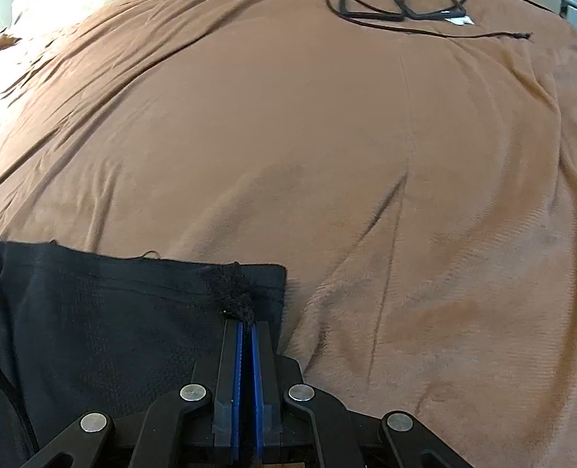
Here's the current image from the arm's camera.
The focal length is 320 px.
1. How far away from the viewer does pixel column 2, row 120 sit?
0.457 meters
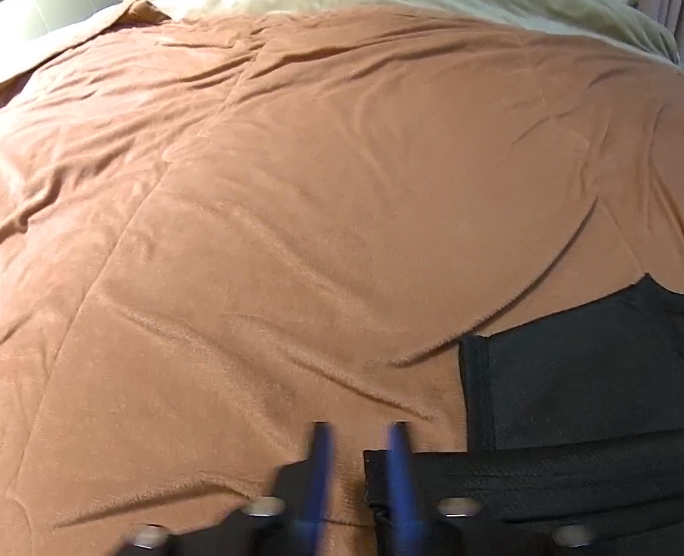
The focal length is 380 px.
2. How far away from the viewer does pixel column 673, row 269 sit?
0.189 meters
